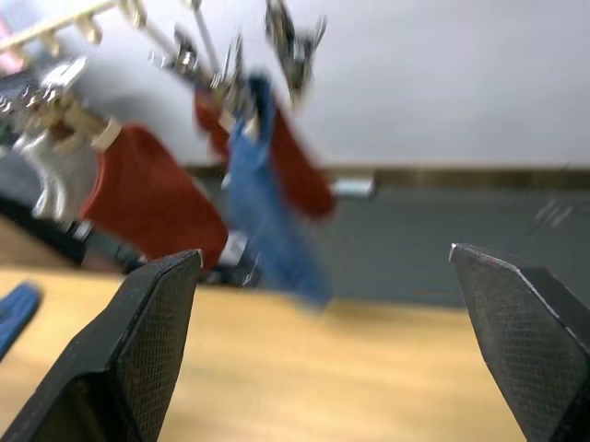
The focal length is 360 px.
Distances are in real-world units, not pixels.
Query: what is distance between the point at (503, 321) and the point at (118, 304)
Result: Roughly 82 millimeters
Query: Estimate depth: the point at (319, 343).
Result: Roughly 330 millimeters
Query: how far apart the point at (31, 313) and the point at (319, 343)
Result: Roughly 381 millimeters
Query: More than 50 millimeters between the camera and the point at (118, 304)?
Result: Yes
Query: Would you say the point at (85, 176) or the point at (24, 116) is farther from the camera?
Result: The point at (85, 176)
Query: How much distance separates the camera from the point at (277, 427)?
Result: Roughly 296 millimeters
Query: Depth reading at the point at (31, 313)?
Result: Roughly 455 millimeters
